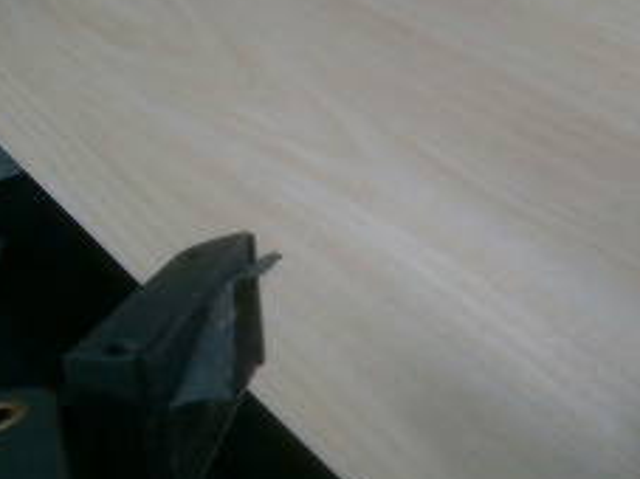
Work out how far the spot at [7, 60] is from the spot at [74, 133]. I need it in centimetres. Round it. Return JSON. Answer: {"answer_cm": 6}
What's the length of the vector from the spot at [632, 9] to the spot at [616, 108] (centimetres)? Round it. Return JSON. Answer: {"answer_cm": 4}
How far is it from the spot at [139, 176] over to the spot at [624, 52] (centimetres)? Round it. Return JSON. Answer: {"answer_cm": 14}
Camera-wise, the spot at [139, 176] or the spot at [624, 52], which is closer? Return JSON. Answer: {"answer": "spot at [624, 52]"}
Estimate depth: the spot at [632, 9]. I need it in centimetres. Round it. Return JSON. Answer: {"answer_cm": 16}
